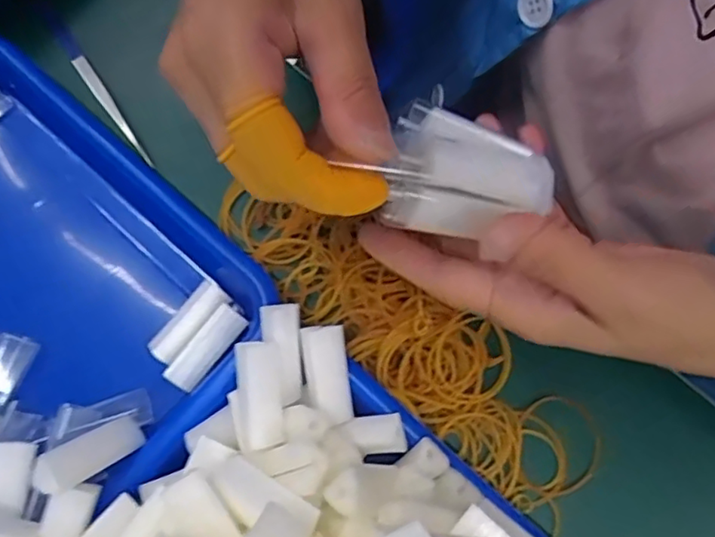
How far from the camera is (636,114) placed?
0.283 metres

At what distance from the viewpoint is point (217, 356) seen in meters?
0.297

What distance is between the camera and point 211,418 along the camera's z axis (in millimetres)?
279

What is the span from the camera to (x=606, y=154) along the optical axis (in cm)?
31.6

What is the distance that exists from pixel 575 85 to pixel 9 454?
0.327m

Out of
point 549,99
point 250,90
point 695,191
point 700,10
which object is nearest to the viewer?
point 250,90

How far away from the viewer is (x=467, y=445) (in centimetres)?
30.1

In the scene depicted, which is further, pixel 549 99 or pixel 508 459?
pixel 549 99

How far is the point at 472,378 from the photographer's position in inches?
12.08

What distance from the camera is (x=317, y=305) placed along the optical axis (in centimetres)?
31.1

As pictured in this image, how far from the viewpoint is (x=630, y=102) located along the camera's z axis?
0.929ft

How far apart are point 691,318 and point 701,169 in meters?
0.095

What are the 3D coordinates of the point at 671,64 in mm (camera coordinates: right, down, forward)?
(139, -90, 262)

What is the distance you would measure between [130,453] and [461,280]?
172mm

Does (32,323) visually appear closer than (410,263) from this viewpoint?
No

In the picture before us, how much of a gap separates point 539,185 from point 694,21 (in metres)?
0.103

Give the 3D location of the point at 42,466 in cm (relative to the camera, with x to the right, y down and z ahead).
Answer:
(-13.1, 8.2, 24.6)

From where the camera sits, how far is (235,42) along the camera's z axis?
0.589 feet

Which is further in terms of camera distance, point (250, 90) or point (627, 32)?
point (627, 32)

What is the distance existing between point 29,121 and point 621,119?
325 millimetres

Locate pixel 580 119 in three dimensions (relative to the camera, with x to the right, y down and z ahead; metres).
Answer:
(0.119, -0.080, 0.317)

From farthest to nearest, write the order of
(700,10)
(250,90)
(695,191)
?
(695,191) > (700,10) > (250,90)
